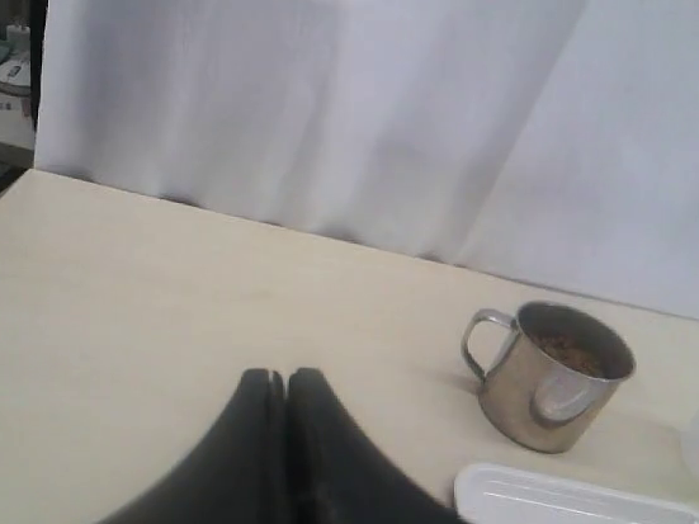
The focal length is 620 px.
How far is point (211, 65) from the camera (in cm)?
54.0
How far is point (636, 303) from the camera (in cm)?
65.5
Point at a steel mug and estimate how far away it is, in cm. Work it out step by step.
Location: (542, 402)
Edges: (490, 420), (580, 311)
Span in the image = sqrt((580 - 490)^2 + (420 - 311)^2) = 141 px
Actual span ≈ 10.8 cm
Depth = focal length * actual span / span in the image = 620 * 10.8 / 141 = 47.5 cm
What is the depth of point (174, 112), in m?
0.567
